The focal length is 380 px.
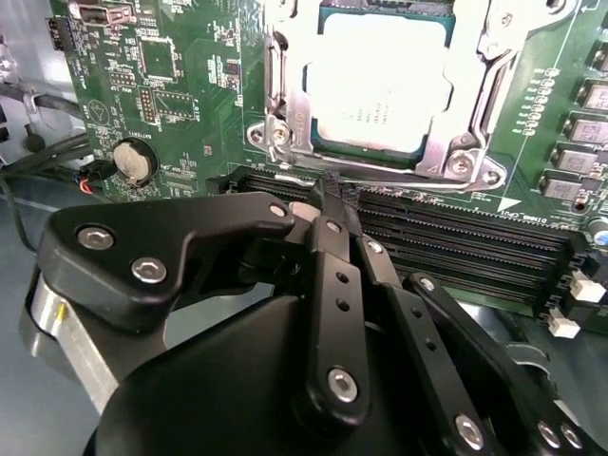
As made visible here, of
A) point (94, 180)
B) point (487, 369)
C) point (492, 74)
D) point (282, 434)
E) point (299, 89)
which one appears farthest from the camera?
point (94, 180)

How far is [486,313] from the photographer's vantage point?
0.171 metres

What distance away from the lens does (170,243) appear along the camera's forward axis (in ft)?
0.262

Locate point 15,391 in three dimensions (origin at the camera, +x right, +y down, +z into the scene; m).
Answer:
(-0.102, 0.059, 0.133)

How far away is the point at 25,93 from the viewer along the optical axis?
0.679 ft

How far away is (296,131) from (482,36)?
0.069 meters

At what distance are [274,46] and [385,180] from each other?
0.215ft

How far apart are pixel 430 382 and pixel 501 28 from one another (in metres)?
0.103

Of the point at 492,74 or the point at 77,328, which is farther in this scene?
the point at 492,74

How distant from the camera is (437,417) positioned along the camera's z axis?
0.215ft

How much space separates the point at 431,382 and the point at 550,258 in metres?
0.102

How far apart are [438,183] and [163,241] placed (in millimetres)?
105

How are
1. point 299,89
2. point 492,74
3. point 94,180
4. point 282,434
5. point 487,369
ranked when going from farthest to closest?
point 94,180 → point 299,89 → point 492,74 → point 487,369 → point 282,434

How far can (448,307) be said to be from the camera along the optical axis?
10.9 centimetres

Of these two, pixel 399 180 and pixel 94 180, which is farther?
pixel 94 180

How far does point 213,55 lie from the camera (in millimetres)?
148

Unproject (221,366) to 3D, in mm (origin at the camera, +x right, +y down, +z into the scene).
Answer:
(-14, 24, 64)

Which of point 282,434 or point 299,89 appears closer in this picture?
point 282,434

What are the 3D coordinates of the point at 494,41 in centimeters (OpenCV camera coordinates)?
(5.8, -5.6, 11.2)

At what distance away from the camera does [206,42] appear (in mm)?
146

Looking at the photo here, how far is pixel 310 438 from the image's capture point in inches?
2.37

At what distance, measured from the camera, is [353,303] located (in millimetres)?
85

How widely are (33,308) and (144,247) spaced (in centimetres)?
2.5
